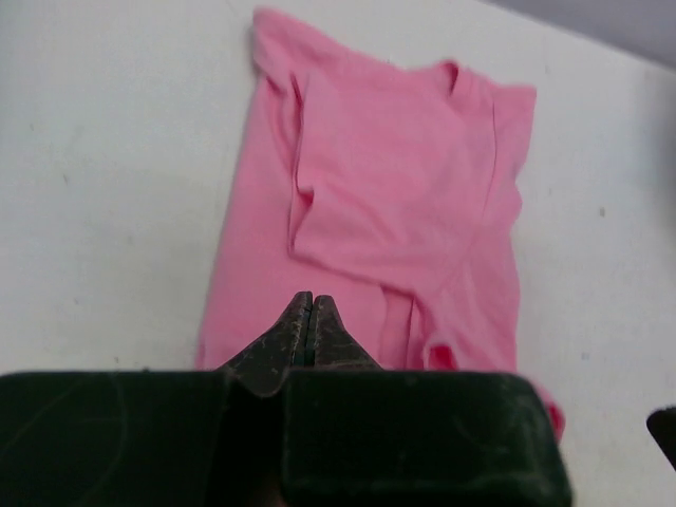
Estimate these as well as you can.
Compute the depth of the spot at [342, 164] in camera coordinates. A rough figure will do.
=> about 34 cm
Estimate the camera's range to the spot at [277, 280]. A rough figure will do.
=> about 30 cm
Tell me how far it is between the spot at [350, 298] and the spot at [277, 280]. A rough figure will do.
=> about 5 cm
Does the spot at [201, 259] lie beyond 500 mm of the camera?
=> no
